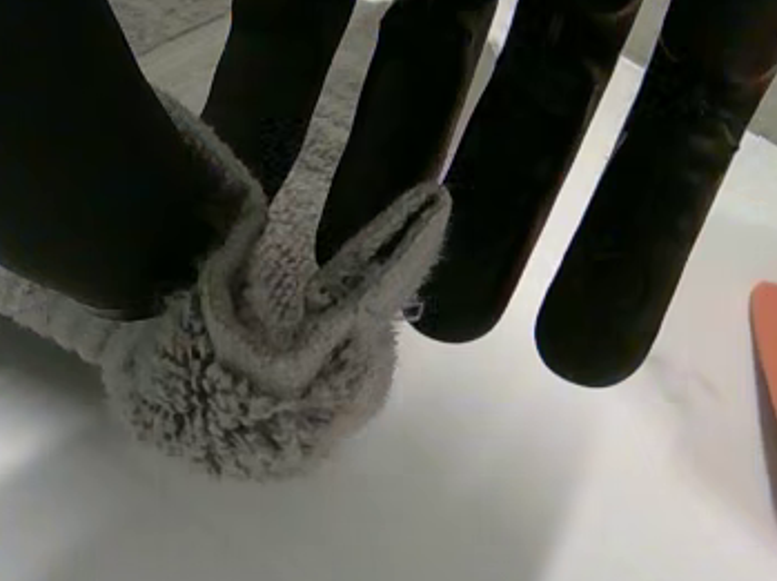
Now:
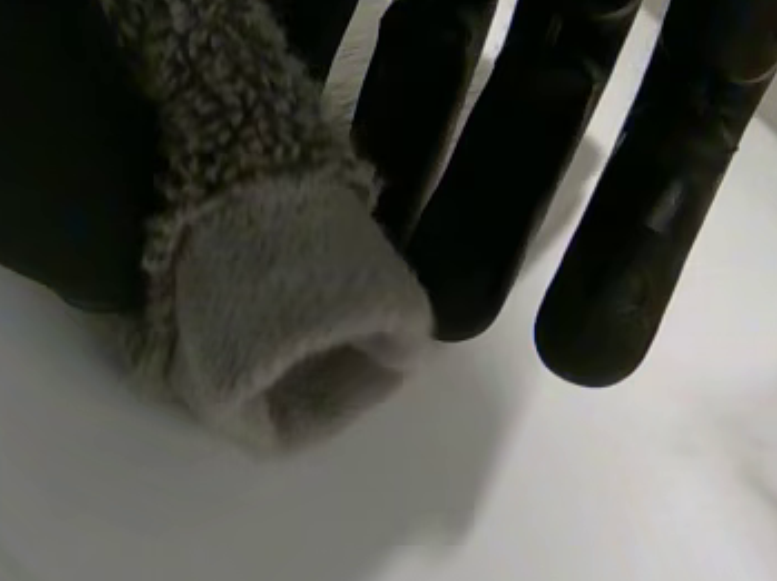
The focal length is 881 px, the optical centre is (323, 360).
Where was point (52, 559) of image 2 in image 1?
[102, 425]
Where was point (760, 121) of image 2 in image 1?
hidden
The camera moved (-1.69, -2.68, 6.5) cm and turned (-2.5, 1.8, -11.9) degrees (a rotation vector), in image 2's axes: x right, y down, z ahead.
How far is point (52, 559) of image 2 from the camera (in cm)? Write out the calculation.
In image 1: (102, 425)
Lens distortion: small
Corrected for the turn = (102, 425) rotated by (2.5, -1.8, 11.9) degrees = (68, 337)
Shift in y = 337 - 559 = -222 px
Pixels from centre = 337 - 360 = -23 px
Depth = (focal length × move down - pixels from centre × move ahead) / shift = (881 × (-2.68) - (-23) × 6.5) / (-222) = (-2361.08 - (-149.5)) / (-222) = -2211.58 / (-222) = 10.0 cm
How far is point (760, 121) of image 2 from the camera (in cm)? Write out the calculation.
In image 1: hidden, so can't triangulate
Depth ≈ 52.2 cm
